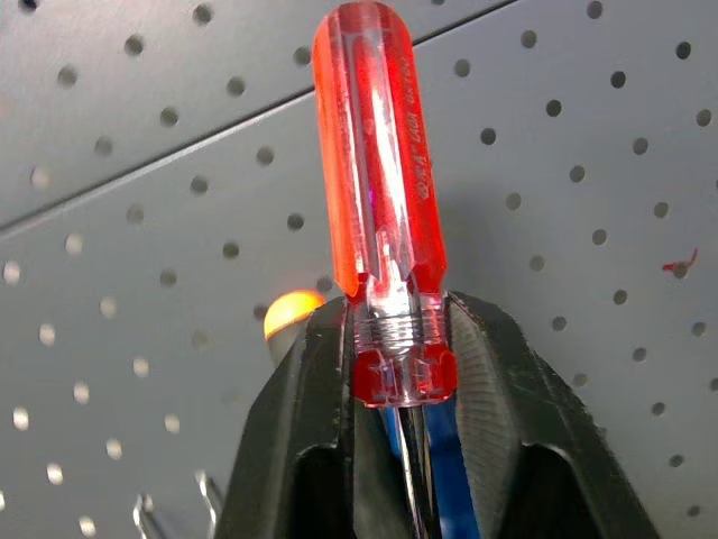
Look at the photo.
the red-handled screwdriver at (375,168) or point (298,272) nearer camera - The red-handled screwdriver at (375,168)
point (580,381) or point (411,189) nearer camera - Point (411,189)
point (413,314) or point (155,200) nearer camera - Point (413,314)
